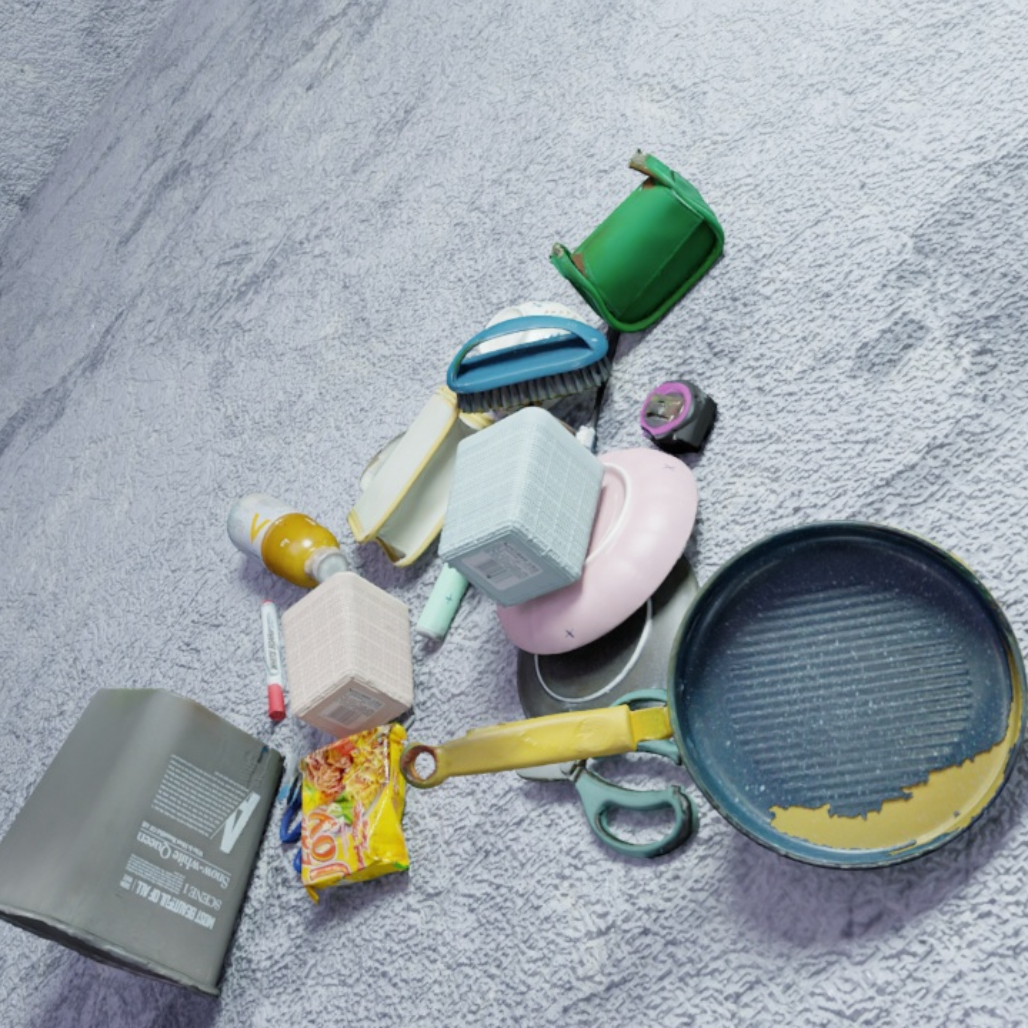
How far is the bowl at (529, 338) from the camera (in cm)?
119.6
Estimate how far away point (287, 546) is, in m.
1.283
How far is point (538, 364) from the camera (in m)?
1.089
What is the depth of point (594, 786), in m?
0.912
